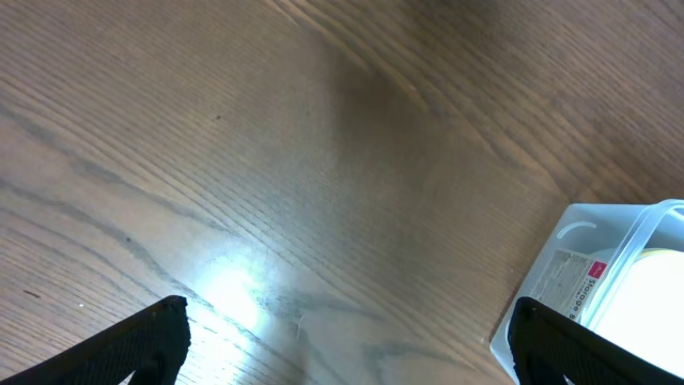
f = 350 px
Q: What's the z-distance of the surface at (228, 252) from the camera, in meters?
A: 0.303
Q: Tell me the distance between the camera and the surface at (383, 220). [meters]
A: 0.313
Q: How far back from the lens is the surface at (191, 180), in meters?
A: 0.297
